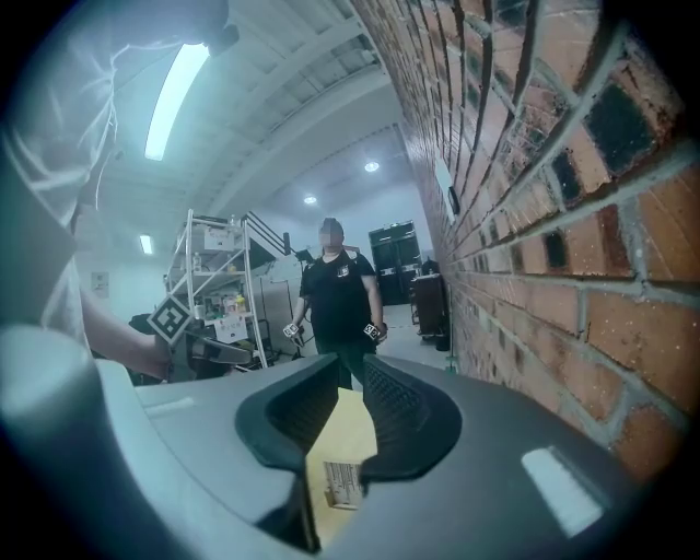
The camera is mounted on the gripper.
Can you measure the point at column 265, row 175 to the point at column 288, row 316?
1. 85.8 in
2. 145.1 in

1

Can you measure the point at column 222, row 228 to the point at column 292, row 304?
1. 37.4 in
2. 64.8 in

2

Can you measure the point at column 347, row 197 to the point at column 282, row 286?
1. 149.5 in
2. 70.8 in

1

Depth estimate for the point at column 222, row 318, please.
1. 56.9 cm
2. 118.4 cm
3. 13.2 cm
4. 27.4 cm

2

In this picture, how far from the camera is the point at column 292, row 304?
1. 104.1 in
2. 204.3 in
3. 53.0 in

1

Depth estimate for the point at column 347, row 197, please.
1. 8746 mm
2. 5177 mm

2

